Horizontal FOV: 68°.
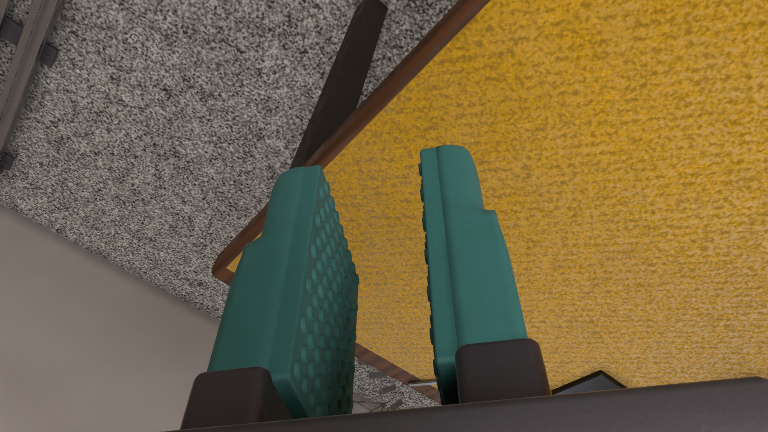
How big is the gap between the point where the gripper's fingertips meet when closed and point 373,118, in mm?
390

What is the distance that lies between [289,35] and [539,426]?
1.282 metres

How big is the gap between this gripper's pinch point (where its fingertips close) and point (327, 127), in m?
0.703

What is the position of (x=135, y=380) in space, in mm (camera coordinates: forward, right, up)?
(1743, -762, -505)

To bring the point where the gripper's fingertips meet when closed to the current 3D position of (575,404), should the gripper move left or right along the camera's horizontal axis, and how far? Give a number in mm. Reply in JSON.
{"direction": "right", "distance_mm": 21}

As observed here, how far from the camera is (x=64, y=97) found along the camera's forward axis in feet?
4.762

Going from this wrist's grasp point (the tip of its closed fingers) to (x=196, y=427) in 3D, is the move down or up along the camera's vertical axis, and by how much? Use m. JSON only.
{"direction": "down", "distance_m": 0.027}

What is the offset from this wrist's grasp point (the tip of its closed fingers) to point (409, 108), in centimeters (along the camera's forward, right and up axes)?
(36.7, 2.2, 9.5)

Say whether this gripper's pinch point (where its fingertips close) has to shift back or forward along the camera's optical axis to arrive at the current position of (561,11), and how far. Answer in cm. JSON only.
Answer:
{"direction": "forward", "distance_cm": 29.2}

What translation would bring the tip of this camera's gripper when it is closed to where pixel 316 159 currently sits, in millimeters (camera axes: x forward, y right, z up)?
(431, -67, 57)

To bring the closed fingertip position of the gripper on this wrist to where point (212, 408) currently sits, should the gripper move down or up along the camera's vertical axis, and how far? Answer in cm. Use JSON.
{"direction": "down", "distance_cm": 2.5}

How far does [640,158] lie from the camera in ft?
1.642

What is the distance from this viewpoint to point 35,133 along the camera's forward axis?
1548 mm

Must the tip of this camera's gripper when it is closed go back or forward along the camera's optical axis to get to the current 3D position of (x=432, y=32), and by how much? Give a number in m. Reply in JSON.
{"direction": "forward", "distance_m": 0.339}

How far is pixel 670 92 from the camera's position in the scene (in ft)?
1.493

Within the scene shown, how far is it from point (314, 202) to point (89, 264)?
1.978 m

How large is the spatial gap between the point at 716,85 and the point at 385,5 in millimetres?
841

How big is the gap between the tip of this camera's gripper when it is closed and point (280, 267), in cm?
3.9

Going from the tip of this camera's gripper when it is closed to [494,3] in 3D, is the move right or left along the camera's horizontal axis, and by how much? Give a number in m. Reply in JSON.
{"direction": "right", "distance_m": 0.082}

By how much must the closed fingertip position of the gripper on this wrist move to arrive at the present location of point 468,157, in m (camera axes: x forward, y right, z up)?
(-0.019, 0.016, 0.013)
